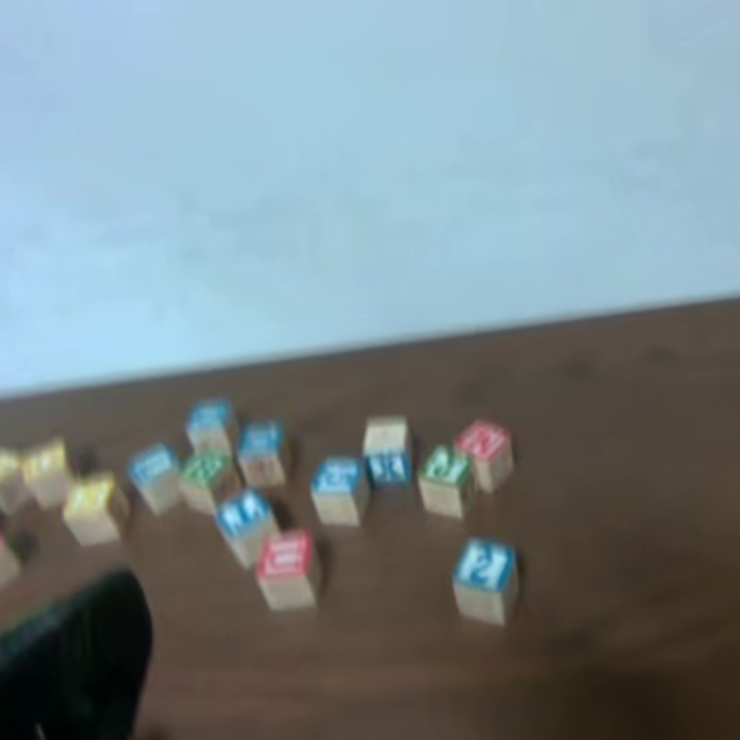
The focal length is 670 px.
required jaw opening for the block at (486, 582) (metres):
0.036
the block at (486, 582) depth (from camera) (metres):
0.374
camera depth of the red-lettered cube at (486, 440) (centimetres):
47.0
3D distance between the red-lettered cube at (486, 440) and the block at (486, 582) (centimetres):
11.8
